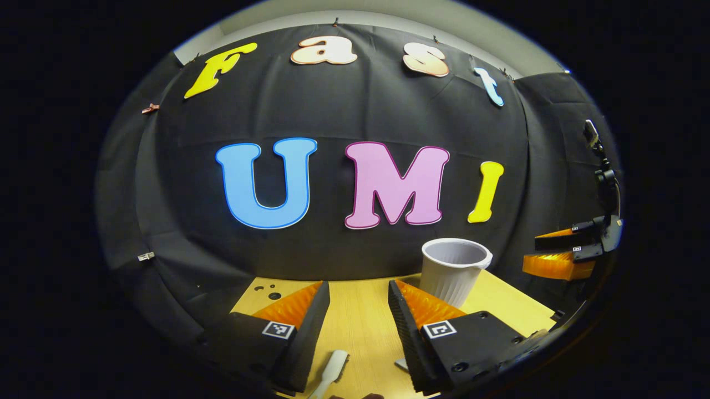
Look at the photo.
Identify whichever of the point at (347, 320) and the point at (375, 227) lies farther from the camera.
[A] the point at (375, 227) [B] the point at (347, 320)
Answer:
[A]
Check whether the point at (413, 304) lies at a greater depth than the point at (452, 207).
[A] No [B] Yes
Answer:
[A]
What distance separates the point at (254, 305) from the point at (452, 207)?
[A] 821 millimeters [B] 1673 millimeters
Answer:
[A]
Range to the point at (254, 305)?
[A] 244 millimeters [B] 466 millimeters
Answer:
[B]
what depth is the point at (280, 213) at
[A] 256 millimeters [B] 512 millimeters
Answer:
[B]
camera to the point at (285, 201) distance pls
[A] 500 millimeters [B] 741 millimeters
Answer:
[A]
